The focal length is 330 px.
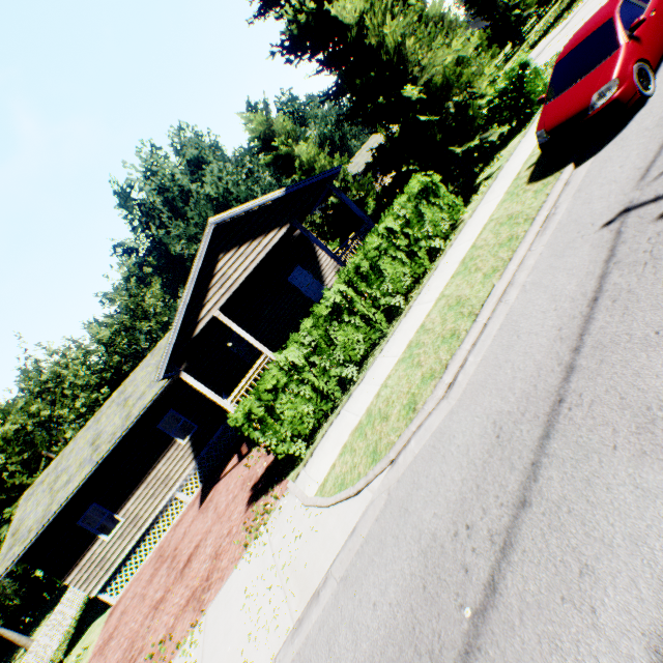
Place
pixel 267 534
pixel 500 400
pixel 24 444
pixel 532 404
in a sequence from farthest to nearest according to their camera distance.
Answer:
pixel 24 444 → pixel 267 534 → pixel 500 400 → pixel 532 404

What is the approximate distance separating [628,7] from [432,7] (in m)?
26.0

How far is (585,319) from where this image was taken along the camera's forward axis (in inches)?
170

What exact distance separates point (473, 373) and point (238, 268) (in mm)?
10120

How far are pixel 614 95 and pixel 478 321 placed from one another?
525 cm

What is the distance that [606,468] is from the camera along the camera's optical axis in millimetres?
3010

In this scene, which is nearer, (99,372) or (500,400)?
(500,400)

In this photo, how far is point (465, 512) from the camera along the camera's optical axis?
3846 mm

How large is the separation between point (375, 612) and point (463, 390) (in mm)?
3216

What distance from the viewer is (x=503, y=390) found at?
15.3 feet

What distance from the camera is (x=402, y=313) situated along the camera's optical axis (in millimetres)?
9875

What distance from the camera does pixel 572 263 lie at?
17.2 ft

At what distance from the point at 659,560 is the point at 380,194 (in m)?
21.3

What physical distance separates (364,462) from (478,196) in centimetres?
998

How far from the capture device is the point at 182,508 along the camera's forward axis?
53.0ft

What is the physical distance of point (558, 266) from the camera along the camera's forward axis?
5473mm

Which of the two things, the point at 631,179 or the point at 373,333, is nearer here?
the point at 631,179

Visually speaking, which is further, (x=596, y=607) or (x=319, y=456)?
(x=319, y=456)

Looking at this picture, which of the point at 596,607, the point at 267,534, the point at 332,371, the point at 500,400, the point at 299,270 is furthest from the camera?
the point at 299,270

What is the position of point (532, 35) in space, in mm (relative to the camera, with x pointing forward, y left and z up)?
(29641, -18016, 26445)

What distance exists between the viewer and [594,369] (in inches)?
148

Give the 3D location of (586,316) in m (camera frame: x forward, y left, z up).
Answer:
(4.33, -3.34, 0.20)

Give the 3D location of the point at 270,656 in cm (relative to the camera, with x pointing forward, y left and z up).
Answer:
(480, 88, -471)
